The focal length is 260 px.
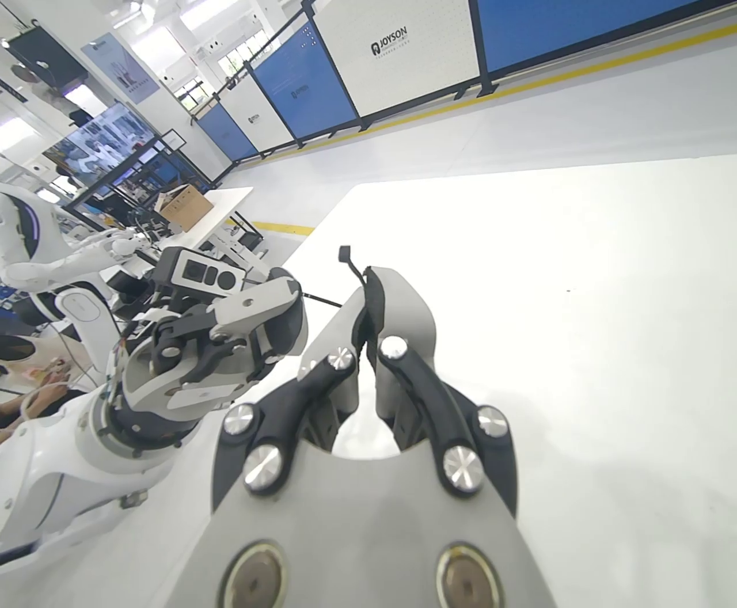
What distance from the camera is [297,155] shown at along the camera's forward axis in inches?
135.76

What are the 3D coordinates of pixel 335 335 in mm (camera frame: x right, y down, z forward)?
(-20, 19, 99)

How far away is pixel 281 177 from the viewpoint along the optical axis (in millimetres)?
3257

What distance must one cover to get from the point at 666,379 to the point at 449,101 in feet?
8.904

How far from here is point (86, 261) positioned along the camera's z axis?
0.965 m

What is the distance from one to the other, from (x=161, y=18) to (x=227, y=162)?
1.864 m

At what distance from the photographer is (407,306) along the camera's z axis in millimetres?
105

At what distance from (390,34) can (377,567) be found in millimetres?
2894

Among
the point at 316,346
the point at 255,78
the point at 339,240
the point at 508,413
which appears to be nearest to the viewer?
the point at 316,346

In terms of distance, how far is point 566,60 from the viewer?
1.796m

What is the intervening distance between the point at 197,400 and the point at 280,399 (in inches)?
5.30

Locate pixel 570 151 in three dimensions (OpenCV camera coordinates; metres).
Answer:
(0.952, -0.695, 1.335)

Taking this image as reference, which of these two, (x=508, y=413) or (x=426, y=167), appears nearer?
(x=508, y=413)

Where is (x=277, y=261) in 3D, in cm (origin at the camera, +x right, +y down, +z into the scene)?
(-90.7, -19.0, 209.6)

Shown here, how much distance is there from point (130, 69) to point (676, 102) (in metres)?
5.561

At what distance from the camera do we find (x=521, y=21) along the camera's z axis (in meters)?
1.672

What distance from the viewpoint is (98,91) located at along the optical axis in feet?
10.428

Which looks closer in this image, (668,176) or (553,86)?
(668,176)

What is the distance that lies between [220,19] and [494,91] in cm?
432.3

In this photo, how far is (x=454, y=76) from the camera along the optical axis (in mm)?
2111

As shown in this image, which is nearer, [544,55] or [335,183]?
[544,55]

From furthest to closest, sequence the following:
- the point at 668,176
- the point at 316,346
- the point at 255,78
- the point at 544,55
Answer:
1. the point at 255,78
2. the point at 544,55
3. the point at 668,176
4. the point at 316,346

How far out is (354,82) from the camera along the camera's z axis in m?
2.511
